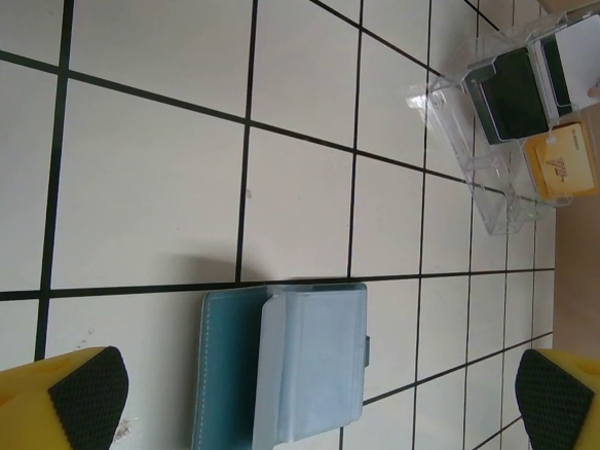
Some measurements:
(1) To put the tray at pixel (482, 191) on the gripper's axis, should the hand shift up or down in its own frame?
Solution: down
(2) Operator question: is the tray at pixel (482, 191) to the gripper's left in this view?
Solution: no
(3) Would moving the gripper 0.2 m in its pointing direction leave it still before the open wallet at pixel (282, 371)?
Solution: no
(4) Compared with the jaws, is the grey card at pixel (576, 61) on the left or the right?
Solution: right
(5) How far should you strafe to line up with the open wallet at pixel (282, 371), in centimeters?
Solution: 2.3 cm to the left
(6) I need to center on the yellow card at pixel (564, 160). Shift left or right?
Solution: right
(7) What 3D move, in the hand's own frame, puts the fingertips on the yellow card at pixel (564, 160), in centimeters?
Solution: 26.3 cm to the right, then 6.4 cm down, then 34.7 cm forward
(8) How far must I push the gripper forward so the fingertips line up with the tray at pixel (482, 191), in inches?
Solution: approx. 14.4 in
